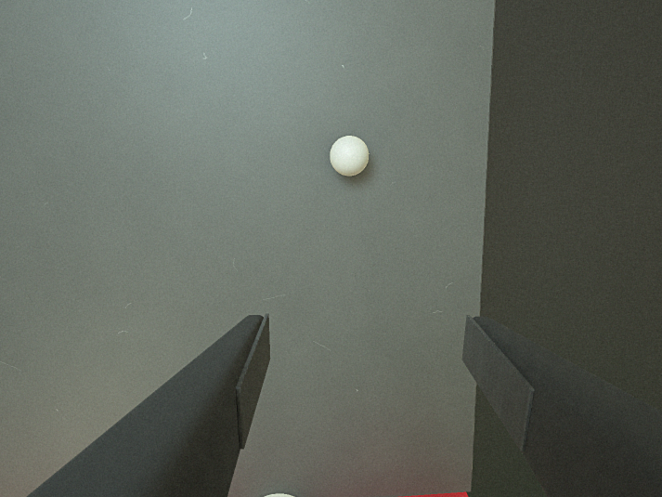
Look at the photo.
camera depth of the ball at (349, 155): 14.4 inches
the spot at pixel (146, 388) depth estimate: 18.4 inches
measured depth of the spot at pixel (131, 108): 15.2 inches
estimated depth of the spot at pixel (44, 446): 19.1 inches
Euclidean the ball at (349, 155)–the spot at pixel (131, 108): 9.0 inches
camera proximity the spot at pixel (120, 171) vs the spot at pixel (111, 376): The spot at pixel (120, 171)
